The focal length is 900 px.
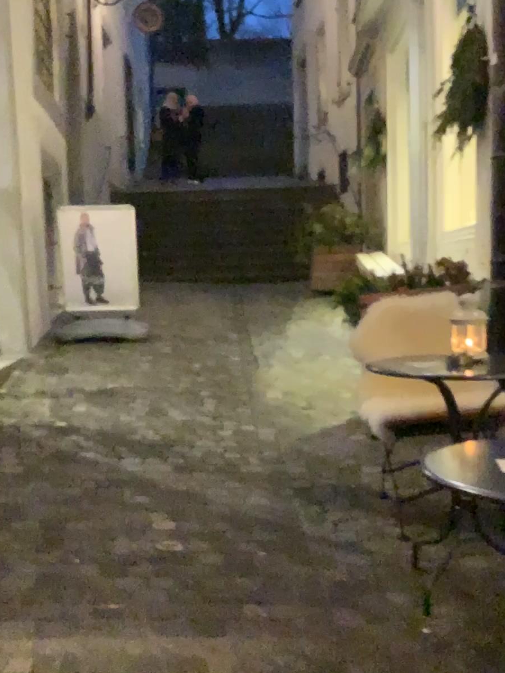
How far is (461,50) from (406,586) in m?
3.05

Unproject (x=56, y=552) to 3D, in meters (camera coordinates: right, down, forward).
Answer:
(-0.69, 0.77, 3.15)

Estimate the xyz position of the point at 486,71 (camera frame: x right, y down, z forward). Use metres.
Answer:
(1.10, -1.24, 4.32)

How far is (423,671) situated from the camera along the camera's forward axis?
2403 mm

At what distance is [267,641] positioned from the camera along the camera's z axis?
102 inches

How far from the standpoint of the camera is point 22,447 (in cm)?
444

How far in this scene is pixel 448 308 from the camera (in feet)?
11.7

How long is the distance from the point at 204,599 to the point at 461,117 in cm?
315

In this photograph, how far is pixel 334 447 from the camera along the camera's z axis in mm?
4509

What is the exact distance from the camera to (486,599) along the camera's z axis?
9.15ft

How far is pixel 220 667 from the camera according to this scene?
243 centimetres

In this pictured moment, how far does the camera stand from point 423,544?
127 inches

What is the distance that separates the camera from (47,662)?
2.42 meters

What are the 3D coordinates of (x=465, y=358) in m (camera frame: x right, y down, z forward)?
(0.72, 0.08, 3.07)
